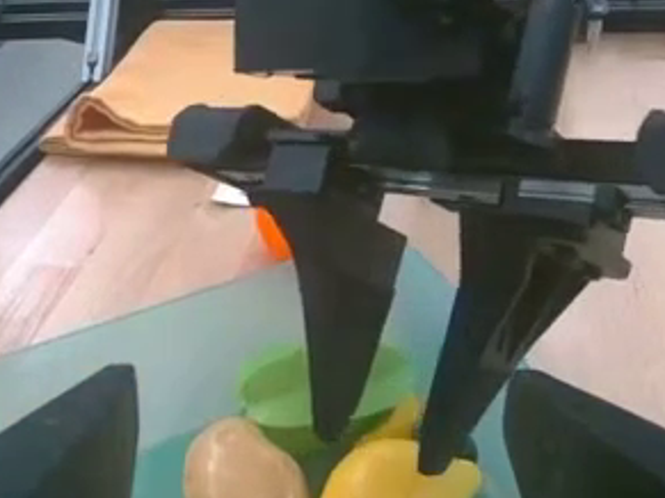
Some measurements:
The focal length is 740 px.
[request] What's the camera's distance to pixel x=638, y=261 (cm)?
[reply] 40.9
[request] Where along the depth axis is pixel x=387, y=241, counting from the camera (cm)?
[reply] 24.5
[request] Out of pixel x=122, y=245 and pixel x=501, y=476, which one is the farther away?
[reply] pixel x=122, y=245
[request] From where this photo was taken, how far away is pixel x=122, y=341 (cm)?
[reply] 29.1
[request] How far off is pixel x=163, y=81 from whoever took this picture (cm)?
[reply] 57.7
[request] How far back from the lens is pixel x=407, y=51 (cm)?
[reply] 17.7
[request] Please determine how far apart pixel x=407, y=51 and pixel x=122, y=341 are. Report lengths in cm.
[reply] 17.4
